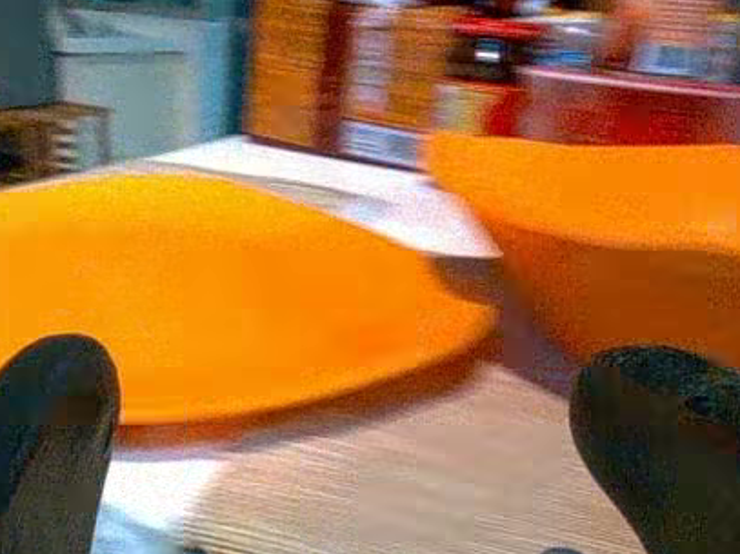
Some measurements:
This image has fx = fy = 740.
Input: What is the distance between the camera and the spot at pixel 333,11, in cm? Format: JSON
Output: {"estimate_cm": 54.6}
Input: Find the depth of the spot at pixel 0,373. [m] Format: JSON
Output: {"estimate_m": 0.082}
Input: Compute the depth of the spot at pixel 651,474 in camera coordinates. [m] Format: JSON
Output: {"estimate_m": 0.087}
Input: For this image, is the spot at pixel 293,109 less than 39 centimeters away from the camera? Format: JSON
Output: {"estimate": false}
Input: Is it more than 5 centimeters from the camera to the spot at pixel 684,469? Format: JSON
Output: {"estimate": true}
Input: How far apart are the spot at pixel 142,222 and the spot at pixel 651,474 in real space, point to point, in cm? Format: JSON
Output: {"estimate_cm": 27.8}
